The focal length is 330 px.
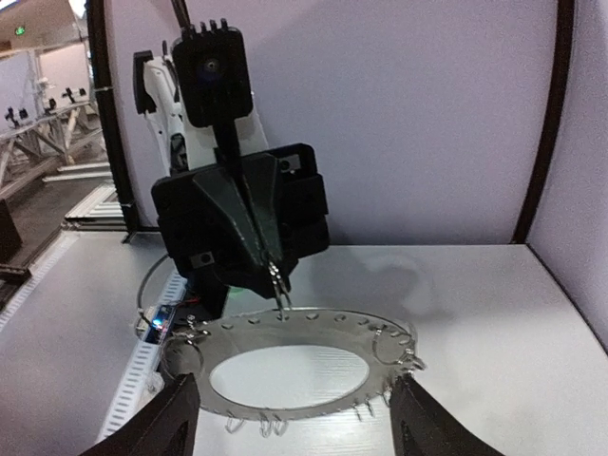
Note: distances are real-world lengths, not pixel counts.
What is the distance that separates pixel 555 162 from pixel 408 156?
389 millimetres

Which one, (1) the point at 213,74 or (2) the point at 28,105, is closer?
(1) the point at 213,74

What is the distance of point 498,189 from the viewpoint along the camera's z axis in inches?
26.96

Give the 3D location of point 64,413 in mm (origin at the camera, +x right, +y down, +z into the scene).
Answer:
(-334, 266, 334)

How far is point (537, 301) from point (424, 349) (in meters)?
0.30

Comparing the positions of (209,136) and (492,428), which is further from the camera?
(492,428)

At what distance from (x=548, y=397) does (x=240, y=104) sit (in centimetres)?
55.2

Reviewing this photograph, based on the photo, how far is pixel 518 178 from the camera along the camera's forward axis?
2.192ft

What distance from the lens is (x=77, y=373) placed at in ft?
1.31

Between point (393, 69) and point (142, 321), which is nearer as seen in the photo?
point (142, 321)

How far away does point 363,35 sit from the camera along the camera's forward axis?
530 millimetres

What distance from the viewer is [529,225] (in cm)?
71.2

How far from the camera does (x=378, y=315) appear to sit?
526 millimetres

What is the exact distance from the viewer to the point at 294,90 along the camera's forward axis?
1.936ft

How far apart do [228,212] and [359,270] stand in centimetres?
52.3

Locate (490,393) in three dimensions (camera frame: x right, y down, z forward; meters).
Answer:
(0.283, 0.239, 0.372)

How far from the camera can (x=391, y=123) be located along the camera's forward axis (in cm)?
62.0

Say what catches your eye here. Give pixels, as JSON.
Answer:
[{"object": "dark grey keyring", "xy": [313, 328]}]
